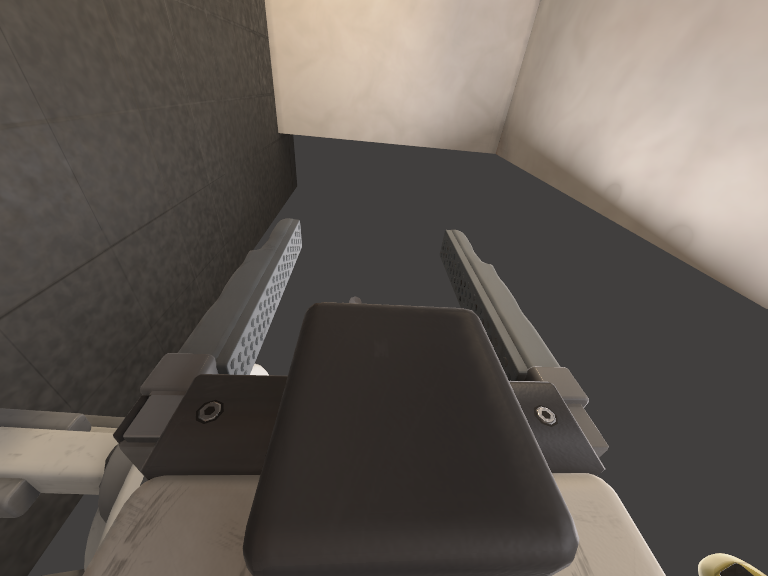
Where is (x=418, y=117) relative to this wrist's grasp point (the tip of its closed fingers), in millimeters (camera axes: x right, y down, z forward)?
(400, -1916, 3136)

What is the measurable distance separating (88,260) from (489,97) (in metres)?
3.715

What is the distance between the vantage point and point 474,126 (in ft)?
11.083

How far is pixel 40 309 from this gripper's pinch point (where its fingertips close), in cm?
134.1

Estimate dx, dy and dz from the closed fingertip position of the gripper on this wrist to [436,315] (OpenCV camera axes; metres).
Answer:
(0.015, 0.033, -0.116)

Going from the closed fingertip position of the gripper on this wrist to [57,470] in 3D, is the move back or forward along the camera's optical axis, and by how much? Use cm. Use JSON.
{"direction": "forward", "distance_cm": 10.1}

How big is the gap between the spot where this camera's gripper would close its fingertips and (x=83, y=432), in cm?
37.3

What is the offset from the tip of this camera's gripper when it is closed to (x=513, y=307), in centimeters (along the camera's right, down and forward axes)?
(5.5, 3.6, -5.8)

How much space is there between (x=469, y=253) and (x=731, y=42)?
216.7 cm

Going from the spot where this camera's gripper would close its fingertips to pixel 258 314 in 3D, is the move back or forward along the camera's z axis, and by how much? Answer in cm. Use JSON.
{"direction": "back", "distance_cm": 6.7}

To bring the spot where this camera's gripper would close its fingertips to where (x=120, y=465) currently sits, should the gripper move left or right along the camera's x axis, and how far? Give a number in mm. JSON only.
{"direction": "left", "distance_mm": 231}

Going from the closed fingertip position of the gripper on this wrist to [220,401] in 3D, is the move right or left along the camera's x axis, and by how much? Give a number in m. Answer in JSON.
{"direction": "left", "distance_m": 0.026}

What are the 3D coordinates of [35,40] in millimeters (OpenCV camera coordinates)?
(-1056, -750, 877)

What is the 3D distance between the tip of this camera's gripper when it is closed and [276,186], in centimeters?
362.2

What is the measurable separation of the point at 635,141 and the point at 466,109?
2.017m

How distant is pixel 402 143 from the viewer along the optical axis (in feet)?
11.324

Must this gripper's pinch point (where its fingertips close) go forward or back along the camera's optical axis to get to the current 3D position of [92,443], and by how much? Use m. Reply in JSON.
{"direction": "forward", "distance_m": 0.122}

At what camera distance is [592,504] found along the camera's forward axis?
0.047m

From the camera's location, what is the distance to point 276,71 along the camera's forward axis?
9.873 feet

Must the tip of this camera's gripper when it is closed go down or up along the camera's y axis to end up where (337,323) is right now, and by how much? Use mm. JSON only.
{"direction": "down", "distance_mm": 34}
